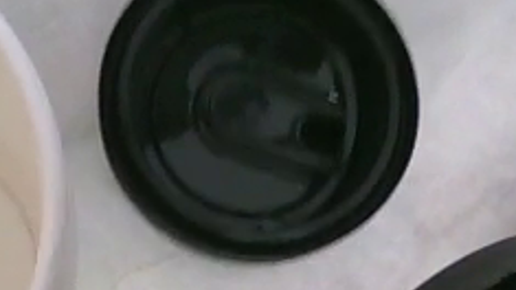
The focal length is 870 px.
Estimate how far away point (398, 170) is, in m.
0.248
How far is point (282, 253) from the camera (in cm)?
24.6
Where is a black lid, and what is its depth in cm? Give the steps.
Position in the image: (260, 95)
Edge pixels: (102, 102), (416, 102)
Apparent size = 416 - 102 = 314 px
Real size ~ 8.9 cm
Distance = focal length * real size / apparent size = 870 * 8.9 / 314 = 24.7 cm
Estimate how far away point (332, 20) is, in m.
0.252
